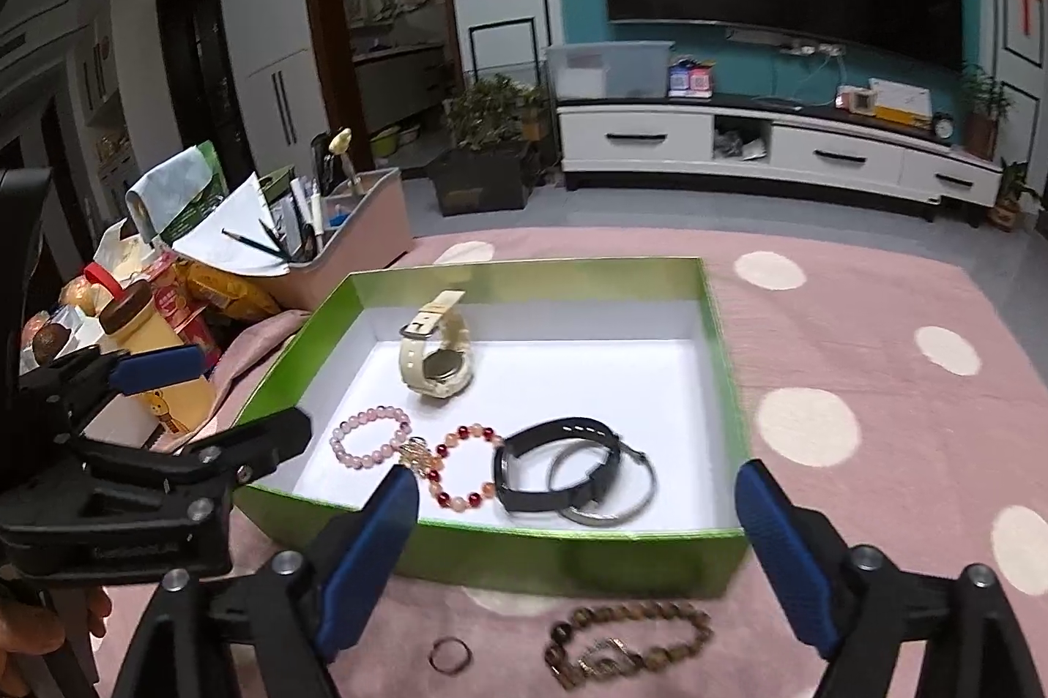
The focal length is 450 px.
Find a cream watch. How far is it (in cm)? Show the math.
Location: (437, 374)
Opposite edges: (430, 301), (438, 398)
Size in pixels = sqrt((438 - 430)^2 + (398 - 301)^2) = 97 px
Physical size ≈ 6.7 cm
Distance from the camera = focal length * physical size / size in pixels = 450 * 6.7 / 97 = 31.1 cm
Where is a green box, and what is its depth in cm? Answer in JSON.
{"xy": [624, 298], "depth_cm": 32.4}
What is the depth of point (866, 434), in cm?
25.4
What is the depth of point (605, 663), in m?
0.164
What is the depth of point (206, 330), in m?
0.365
